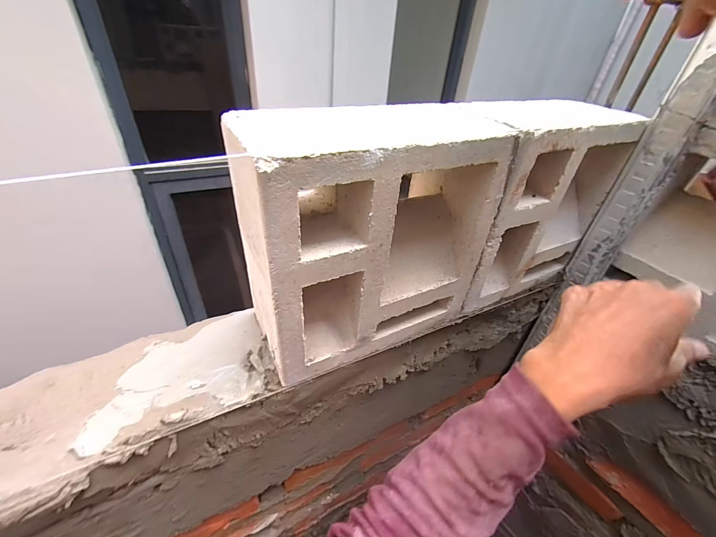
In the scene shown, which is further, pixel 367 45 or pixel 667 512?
pixel 367 45

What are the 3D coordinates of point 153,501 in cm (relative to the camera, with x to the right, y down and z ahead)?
(-17.7, 20.2, 27.7)

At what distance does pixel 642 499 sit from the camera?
0.43 meters

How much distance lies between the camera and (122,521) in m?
0.27

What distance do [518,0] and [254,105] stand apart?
1.36 meters

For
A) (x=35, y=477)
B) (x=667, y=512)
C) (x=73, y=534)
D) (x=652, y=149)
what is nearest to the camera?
(x=35, y=477)

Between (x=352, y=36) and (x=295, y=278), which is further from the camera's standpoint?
(x=352, y=36)

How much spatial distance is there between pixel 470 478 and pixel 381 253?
174mm

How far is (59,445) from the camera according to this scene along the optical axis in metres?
0.23

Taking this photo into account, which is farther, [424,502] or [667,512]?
[667,512]

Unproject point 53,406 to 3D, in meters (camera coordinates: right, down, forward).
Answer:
(-0.239, 0.108, 0.251)

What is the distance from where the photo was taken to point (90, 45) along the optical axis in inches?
41.02

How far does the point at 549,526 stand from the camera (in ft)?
1.85

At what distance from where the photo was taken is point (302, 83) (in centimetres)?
129.9

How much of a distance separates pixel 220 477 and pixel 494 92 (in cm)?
214.2

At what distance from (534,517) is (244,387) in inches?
25.14

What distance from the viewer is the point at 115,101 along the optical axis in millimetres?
1158

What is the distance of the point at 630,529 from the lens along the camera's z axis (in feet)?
1.48

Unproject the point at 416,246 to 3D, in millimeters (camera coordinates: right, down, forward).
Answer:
(53, -20, 293)

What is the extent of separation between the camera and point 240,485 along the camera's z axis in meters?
0.33

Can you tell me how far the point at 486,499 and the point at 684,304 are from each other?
19.7 centimetres

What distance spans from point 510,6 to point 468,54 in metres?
0.29

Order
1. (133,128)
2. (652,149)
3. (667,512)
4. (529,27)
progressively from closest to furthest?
(652,149)
(667,512)
(133,128)
(529,27)
